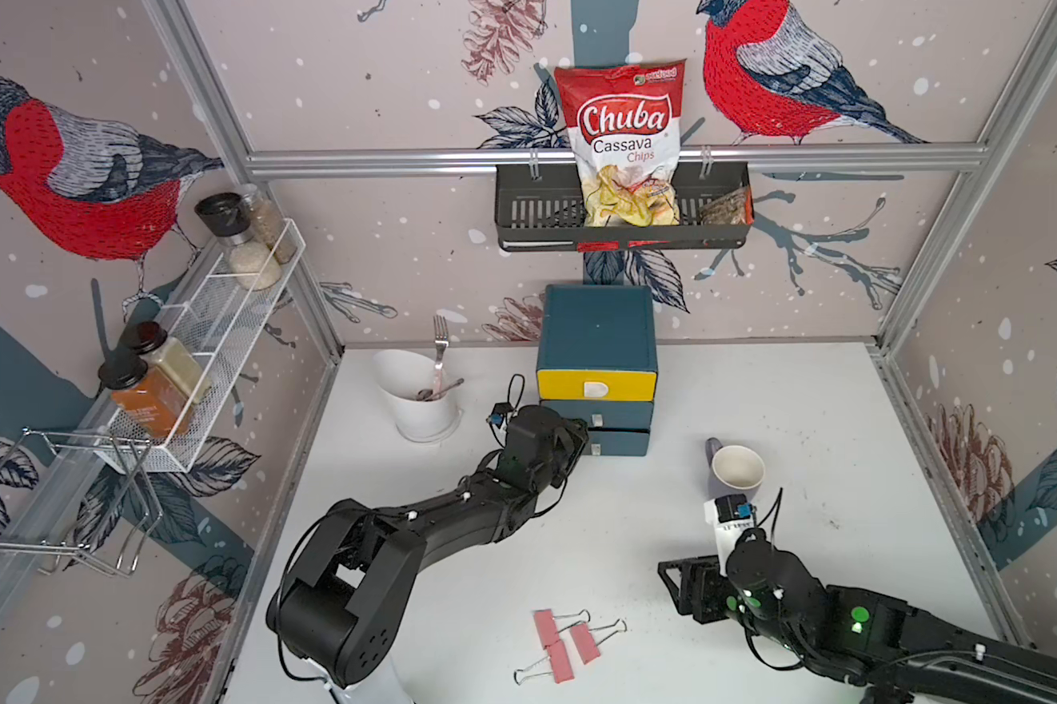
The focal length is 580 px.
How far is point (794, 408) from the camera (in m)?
1.11
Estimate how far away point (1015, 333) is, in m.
0.91
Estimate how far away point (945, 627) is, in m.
0.53
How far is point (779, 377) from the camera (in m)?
1.18
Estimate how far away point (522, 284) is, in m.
1.18
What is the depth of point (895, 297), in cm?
119.3
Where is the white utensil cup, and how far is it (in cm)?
(433, 415), 100.1 cm
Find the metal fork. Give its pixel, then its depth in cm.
(441, 328), 104.3 cm
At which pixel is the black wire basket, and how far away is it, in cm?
(721, 217), 90.8 cm
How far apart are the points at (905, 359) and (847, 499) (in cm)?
44.1
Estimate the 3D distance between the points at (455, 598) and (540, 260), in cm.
63.7
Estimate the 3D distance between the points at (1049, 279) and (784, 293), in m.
0.46
